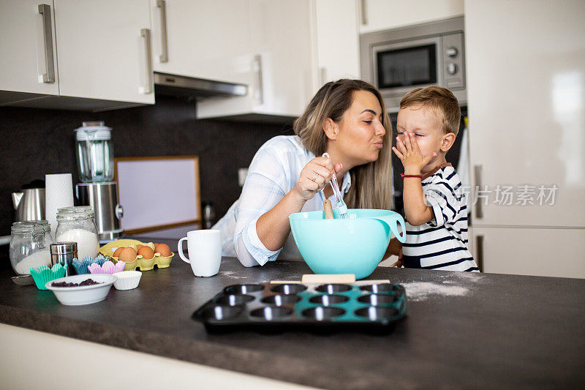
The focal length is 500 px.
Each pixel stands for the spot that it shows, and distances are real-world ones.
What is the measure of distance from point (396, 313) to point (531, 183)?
5.95 ft

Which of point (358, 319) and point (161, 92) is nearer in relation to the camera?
point (358, 319)

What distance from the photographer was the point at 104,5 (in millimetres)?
1740

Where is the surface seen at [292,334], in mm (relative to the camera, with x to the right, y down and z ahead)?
(1, 205, 730)

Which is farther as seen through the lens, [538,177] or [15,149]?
[538,177]

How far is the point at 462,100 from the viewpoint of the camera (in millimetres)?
2518

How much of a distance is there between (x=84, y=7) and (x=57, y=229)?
83 centimetres

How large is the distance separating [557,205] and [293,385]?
6.41 ft

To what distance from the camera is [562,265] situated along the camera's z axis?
223 cm

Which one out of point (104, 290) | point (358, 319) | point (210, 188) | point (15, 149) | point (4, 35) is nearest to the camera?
point (358, 319)

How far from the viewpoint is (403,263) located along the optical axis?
153 centimetres

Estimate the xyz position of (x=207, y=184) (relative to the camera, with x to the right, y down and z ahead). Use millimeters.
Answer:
(-464, -56, 2703)

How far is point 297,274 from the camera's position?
114 cm

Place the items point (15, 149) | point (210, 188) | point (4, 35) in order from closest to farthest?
point (4, 35) → point (15, 149) → point (210, 188)

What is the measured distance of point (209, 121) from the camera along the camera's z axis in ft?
8.84

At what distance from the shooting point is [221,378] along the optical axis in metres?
0.72

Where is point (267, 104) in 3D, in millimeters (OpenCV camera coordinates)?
(-127, -458, 2506)

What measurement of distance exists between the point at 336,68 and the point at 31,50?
1.68m

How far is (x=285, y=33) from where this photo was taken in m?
2.65

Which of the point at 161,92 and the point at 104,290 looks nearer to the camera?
the point at 104,290

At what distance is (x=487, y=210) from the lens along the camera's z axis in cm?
234

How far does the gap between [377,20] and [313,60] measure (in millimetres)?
423

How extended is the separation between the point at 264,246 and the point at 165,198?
1316 millimetres
